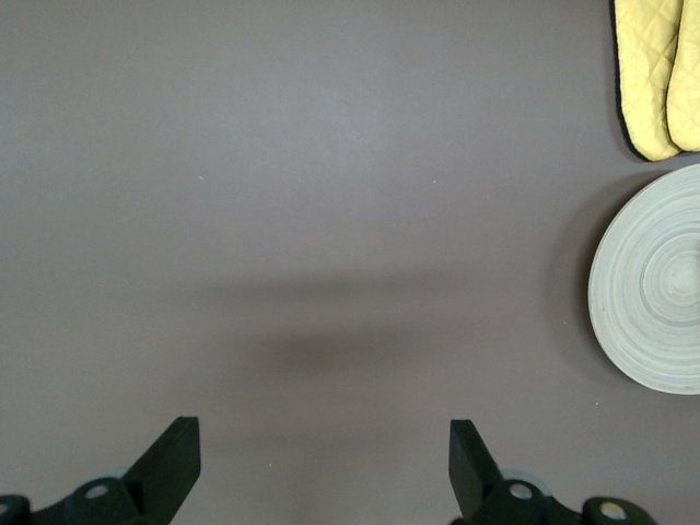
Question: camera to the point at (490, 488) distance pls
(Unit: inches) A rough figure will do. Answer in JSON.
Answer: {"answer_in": 4}

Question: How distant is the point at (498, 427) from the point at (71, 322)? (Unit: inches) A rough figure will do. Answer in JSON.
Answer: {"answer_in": 23}

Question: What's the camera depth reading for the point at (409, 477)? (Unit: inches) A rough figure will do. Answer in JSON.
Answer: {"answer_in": 23}

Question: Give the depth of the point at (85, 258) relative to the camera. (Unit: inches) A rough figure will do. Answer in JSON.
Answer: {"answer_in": 20}

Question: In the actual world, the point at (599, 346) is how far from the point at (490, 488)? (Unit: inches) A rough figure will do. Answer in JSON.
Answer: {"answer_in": 22}

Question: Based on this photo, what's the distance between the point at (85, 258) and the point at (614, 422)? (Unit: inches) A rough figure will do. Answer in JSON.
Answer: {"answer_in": 29}

